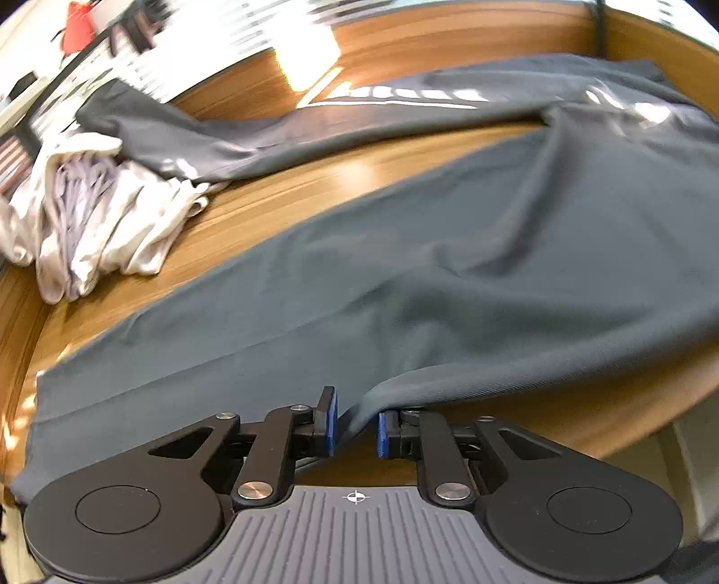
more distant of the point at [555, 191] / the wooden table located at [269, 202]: the wooden table located at [269, 202]
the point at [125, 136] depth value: 0.345 m
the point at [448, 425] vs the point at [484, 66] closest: the point at [448, 425]
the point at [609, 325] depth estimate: 0.129 m
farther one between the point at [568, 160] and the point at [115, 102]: the point at [115, 102]
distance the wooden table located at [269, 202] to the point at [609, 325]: 0.302 m
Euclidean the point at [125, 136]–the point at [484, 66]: 0.544 m
